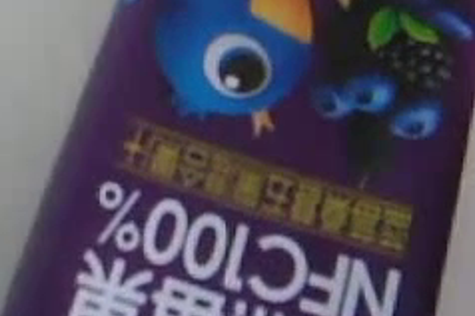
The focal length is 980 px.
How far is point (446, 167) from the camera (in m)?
0.123
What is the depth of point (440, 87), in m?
0.127
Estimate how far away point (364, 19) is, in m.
0.129
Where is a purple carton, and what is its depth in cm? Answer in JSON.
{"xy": [248, 217], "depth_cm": 11.8}
